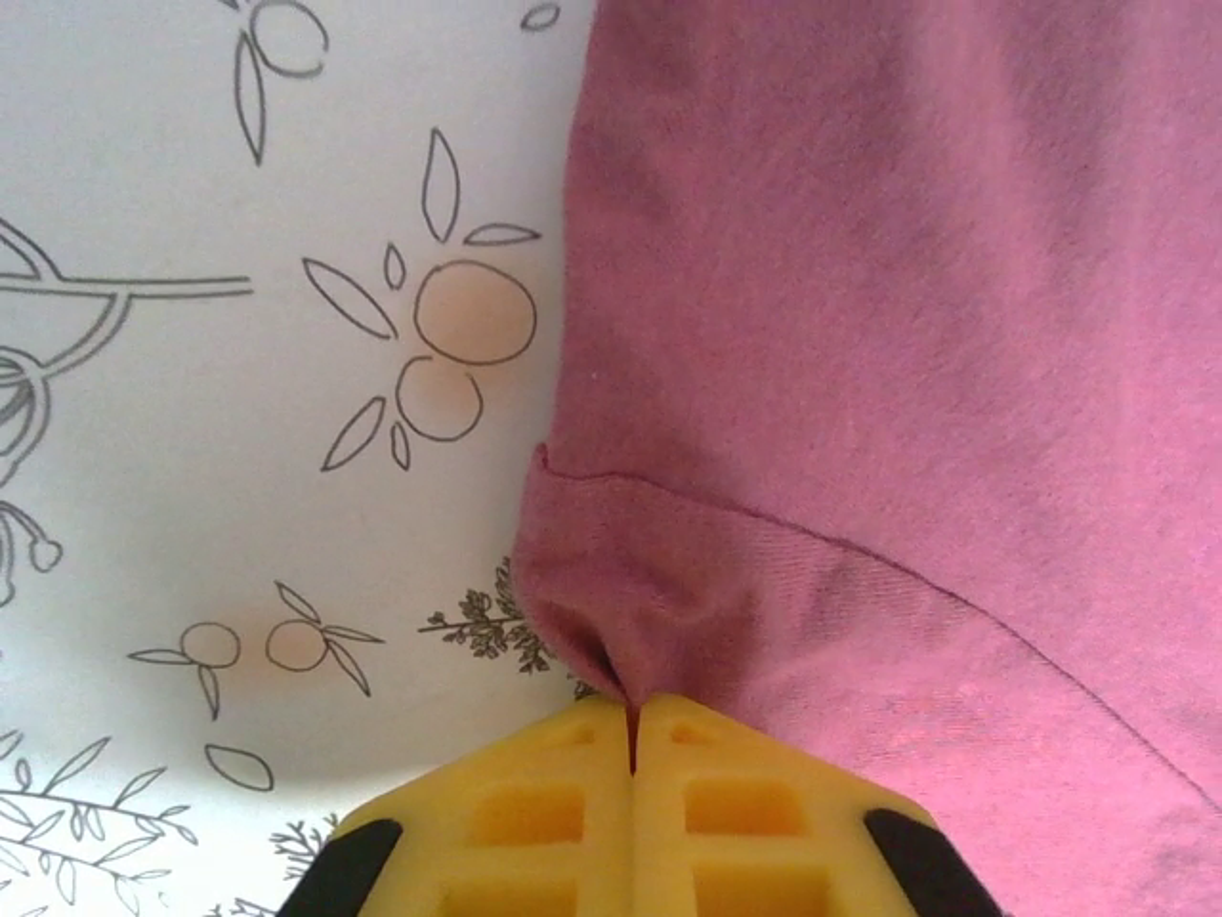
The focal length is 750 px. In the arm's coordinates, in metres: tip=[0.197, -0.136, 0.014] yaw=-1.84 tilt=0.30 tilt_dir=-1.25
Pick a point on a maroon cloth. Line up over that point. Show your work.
Maroon cloth: at (875, 482)
Where the gripper would land: (627, 722)
Error right in the picture ≈ 0.032 m
Error up in the picture ≈ 0.031 m
Picture right, in the arm's axes = (cos(yaw), sin(yaw)) = (cos(-1.84), sin(-1.84)) = (-0.266, -0.964)
Picture up, in the arm's axes = (-sin(yaw), cos(yaw)) = (0.964, -0.266)
Move = error right × picture right + error up × picture up = 0.032 × (-0.266, -0.964) + 0.031 × (0.964, -0.266) = (0.021, -0.039) m
New position = tip + move = (0.197, -0.136) + (0.021, -0.039) = (0.218, -0.175) m
Distance to move = √(0.021² + (-0.039)²) = 0.044 m
Lined up before the move (within 0.02 m)? 0.044 ≥ 0.02, so no
